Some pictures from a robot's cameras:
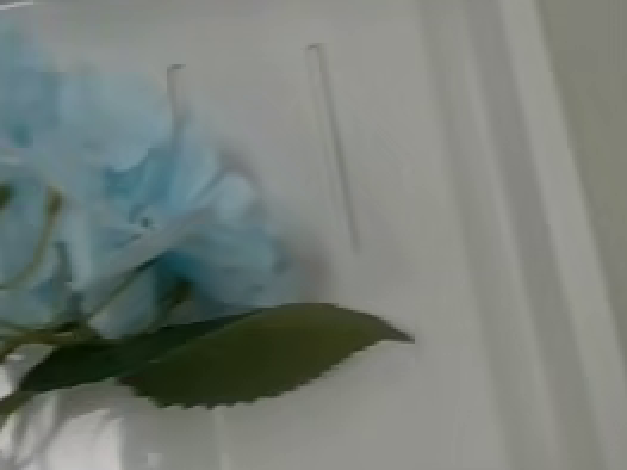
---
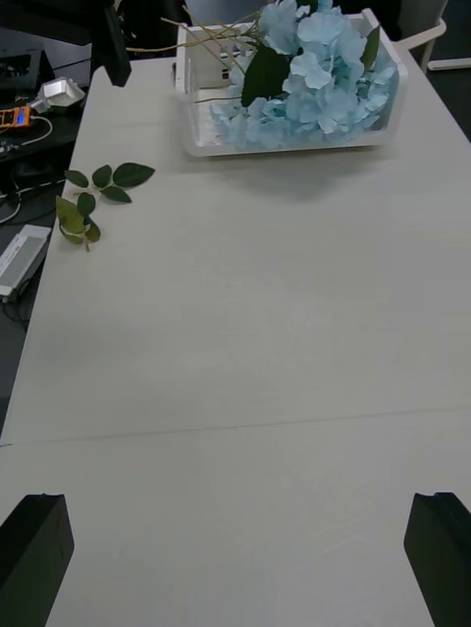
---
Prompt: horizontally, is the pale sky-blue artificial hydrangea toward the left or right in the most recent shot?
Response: right

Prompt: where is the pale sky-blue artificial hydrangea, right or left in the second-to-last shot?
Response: left

